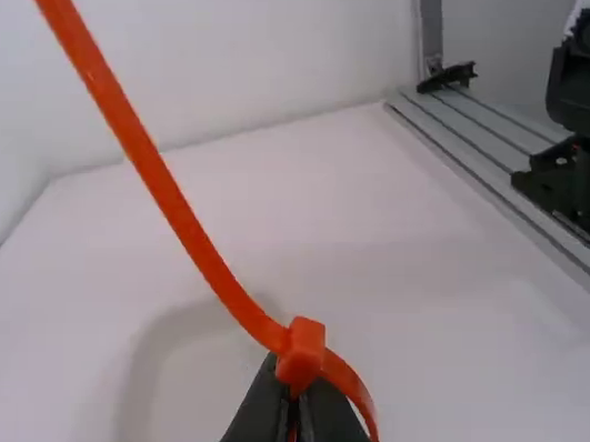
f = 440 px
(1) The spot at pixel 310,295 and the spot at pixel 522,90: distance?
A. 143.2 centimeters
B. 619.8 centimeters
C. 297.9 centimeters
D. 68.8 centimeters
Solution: D
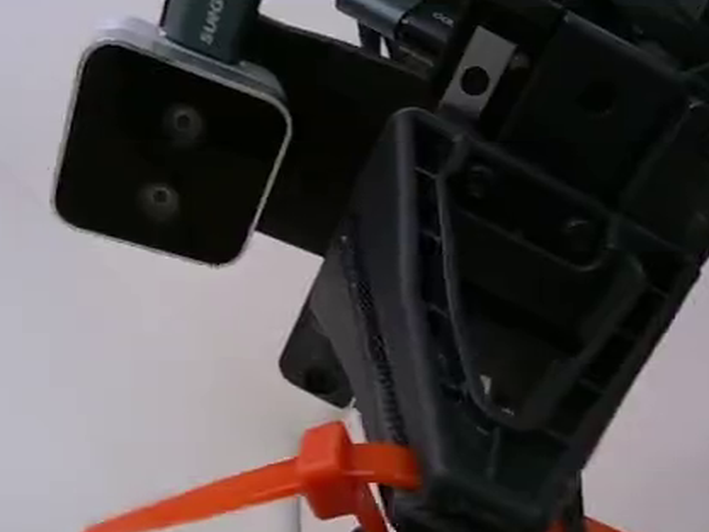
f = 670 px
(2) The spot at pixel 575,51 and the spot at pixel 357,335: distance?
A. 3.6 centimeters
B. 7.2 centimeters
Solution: B
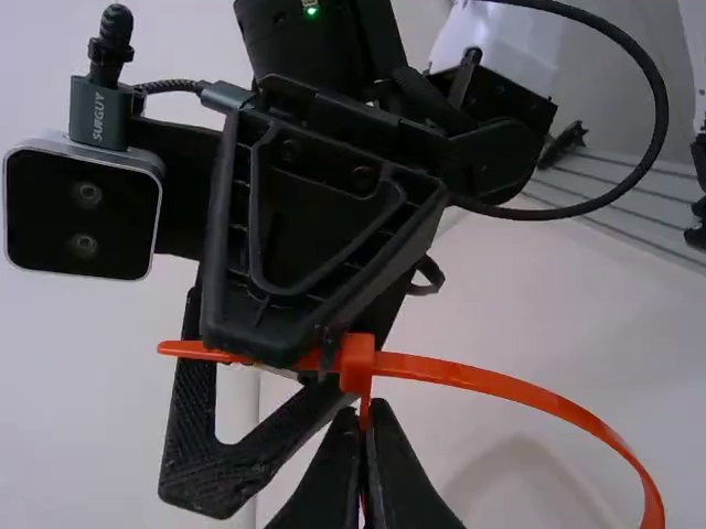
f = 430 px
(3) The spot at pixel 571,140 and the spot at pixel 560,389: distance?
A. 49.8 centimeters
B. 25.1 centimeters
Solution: A
